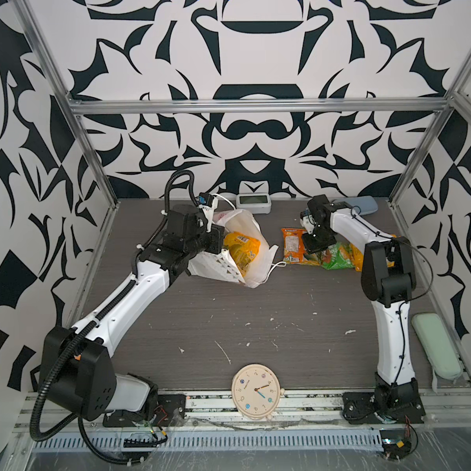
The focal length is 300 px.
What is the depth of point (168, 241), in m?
0.633
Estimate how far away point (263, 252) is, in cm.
94.3
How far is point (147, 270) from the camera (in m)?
0.555
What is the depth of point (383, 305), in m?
0.624
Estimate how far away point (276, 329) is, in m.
0.890
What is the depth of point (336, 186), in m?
1.248
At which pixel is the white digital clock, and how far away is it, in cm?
(256, 201), 129.4 cm
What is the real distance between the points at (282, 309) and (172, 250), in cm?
46.2
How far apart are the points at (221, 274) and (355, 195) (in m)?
0.737
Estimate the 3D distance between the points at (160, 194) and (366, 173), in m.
0.852
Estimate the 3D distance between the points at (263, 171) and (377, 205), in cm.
46.9
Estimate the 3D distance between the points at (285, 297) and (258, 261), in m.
0.148
